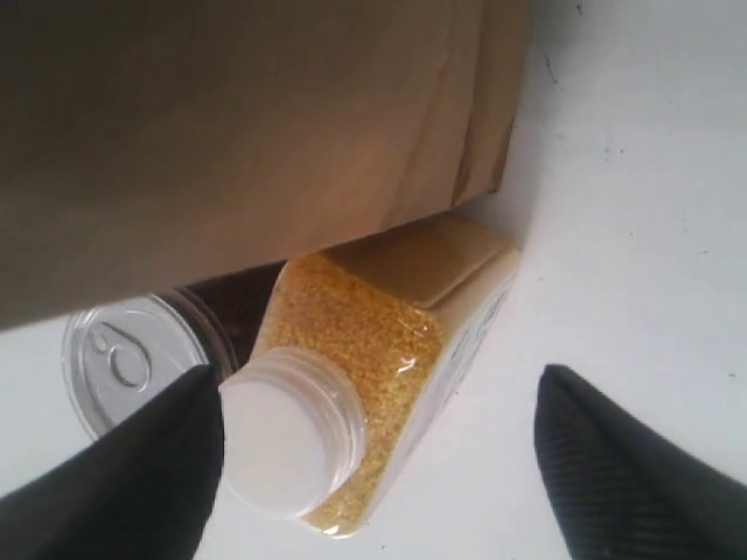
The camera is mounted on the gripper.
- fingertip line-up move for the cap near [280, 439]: 24 millimeters left, then 21 millimeters down.
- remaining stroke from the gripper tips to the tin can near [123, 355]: 91 millimeters.
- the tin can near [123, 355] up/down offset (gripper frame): 41 millimeters down.
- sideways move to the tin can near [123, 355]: 96 millimeters left.
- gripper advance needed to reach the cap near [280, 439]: 16 millimeters.
